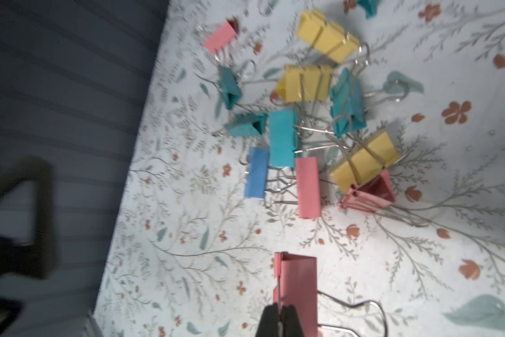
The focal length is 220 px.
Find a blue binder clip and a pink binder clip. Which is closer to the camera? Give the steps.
Blue binder clip: pixel (284, 136), depth ≈ 21.2 cm
Pink binder clip: pixel (292, 296), depth ≈ 9.9 cm
Comparison: 9.9 < 21.2
Closer: pink binder clip
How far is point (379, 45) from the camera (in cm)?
19.1
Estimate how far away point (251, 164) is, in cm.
23.8
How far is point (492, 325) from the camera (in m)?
0.133
